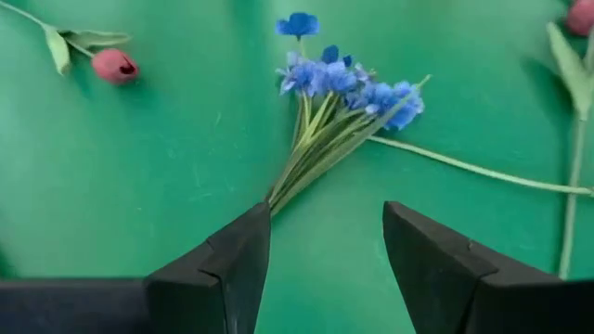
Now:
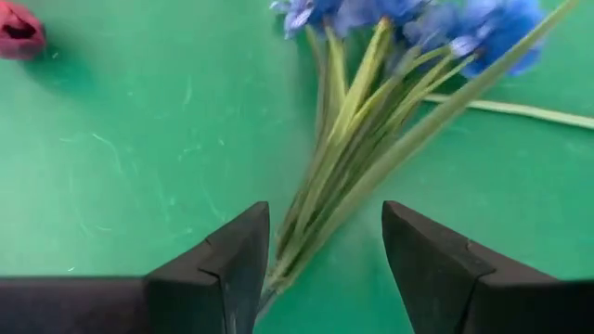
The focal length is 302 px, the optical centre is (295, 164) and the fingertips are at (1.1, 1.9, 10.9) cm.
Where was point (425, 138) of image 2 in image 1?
[346, 152]
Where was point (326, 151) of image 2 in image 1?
[293, 154]
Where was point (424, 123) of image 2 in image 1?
[346, 144]
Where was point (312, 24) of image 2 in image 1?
[297, 87]
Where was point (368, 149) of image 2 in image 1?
[316, 156]
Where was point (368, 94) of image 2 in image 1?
[321, 127]
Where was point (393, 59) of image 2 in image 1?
[339, 112]
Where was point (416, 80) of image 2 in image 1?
[348, 123]
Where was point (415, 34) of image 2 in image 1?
[352, 99]
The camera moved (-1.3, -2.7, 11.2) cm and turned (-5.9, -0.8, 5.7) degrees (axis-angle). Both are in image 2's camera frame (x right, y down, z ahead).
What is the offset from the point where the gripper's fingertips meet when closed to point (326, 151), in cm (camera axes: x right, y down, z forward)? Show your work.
Match in image 1: (293, 154)
Lens distortion: small
Without the rotation = (293, 154) rotated by (5.9, 0.8, -5.7) degrees = (295, 123)
Shift in x = 295 - 326 = -31 px
Pixels from centre = 295 - 295 = 0 px
Depth = (focal length × move right - pixels from centre × move ahead) / shift = (302 × (-1.3) - 0 × 11.2) / (-31) = (-392.6 - 0) / (-31) = -392.6 / (-31) = 12.7 cm
Right of the camera = (x - centre x) × depth / focal length = (326 - 295) × 12.7 / 302 = 1.3 cm
Down from the camera = (y - centre y) × depth / focal length = (151 - 164) × 12.7 / 302 = -0.5 cm
From the fingertips = (right, down, depth) - fingertips = (1.3, -0.5, 12.7) - (1.1, 1.9, 10.9) = (0.2, -2.4, 1.8) cm
Between the fingers? no
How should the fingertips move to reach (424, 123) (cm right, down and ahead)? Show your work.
Match in image 1: (346, 144)
Lens distortion: small
Without the rotation = (346, 144) rotated by (5.9, 0.8, -5.7) degrees = (347, 107)
Shift in x = 347 - 424 = -77 px
Pixels from centre = 347 - 295 = 52 px
Depth = (focal length × move right - pixels from centre × move ahead) / shift = (302 × (-1.3) - 52 × 11.2) / (-77) = (-392.6 - 582.4) / (-77) = -975 / (-77) = 12.7 cm
Right of the camera = (x - centre x) × depth / focal length = (424 - 295) × 12.7 / 302 = 5.4 cm
Down from the camera = (y - centre y) × depth / focal length = (123 - 164) × 12.7 / 302 = -1.7 cm
From the fingertips = (right, down, depth) - fingertips = (5.4, -1.7, 12.7) - (1.1, 1.9, 10.9) = (4.3, -3.6, 1.8) cm
Between the fingers? no
